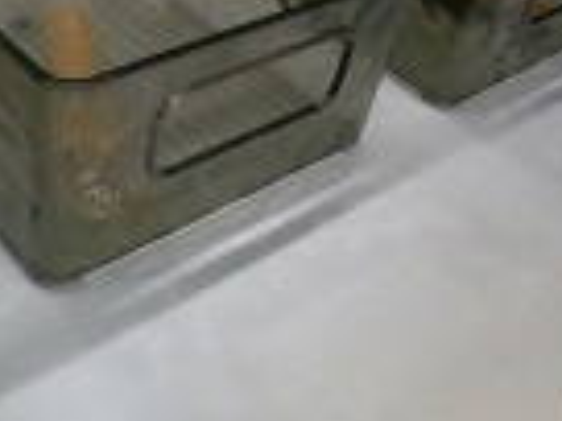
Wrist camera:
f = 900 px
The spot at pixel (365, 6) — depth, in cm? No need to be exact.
I'd say 29 centimetres.
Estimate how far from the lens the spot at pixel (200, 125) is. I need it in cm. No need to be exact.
That's 34 centimetres.
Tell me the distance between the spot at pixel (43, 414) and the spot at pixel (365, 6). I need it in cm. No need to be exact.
They're about 16 centimetres apart.
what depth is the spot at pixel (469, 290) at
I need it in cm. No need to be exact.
Looks like 31 centimetres.
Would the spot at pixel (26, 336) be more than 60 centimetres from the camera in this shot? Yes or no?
No.
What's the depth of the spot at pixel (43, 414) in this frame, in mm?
The spot at pixel (43, 414) sits about 235 millimetres away.
